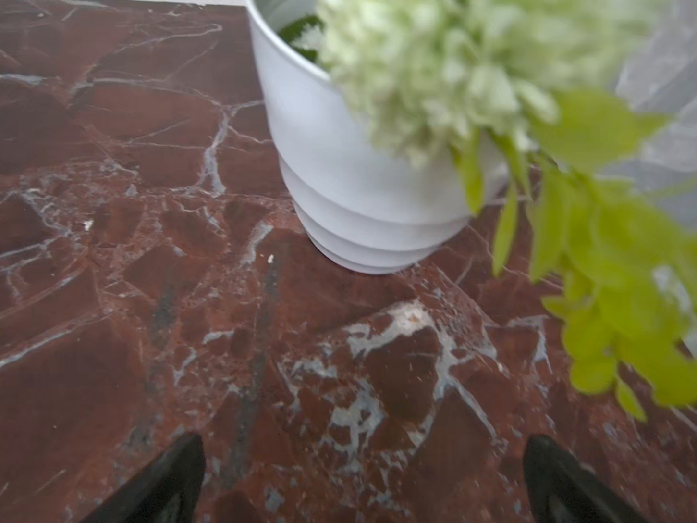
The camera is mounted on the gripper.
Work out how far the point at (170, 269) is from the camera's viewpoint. 18.3 cm
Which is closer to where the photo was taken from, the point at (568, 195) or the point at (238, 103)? The point at (568, 195)
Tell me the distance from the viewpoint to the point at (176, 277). 18.2 cm
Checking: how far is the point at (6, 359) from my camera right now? 15.2 cm
